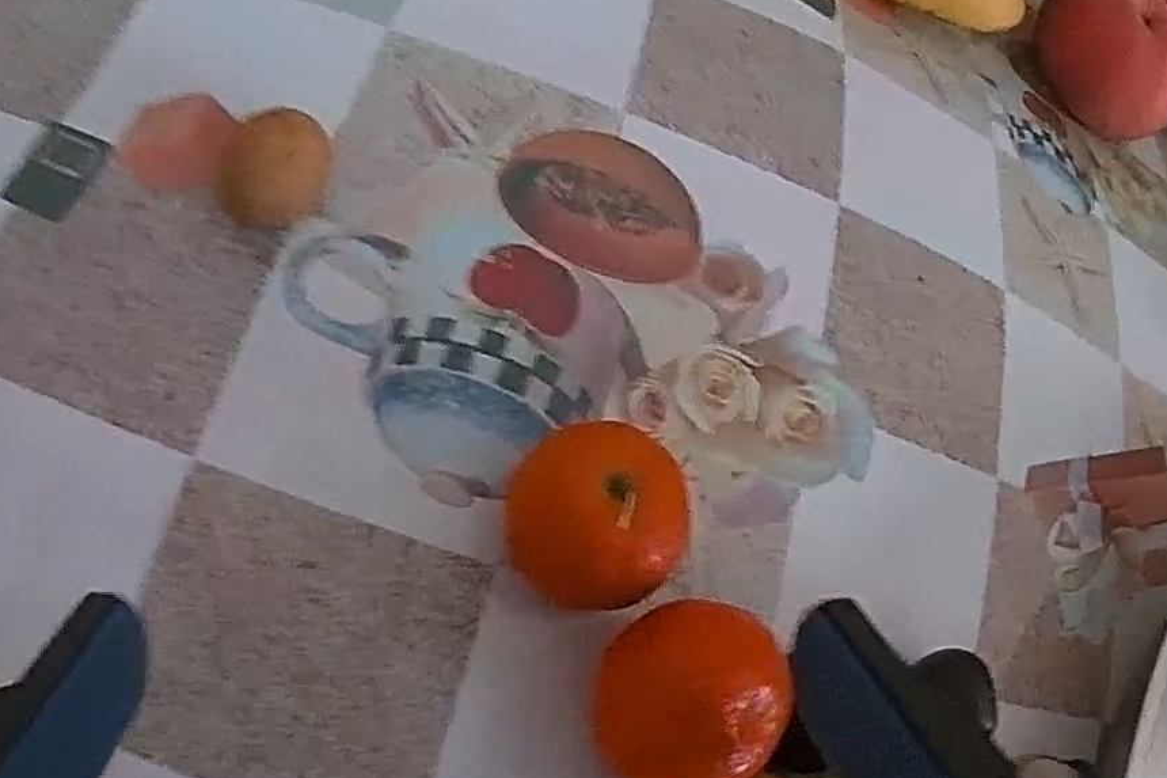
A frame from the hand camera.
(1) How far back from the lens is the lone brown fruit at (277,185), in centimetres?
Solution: Roughly 17.1 cm.
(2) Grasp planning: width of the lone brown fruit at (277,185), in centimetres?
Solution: Something like 2.4 cm.
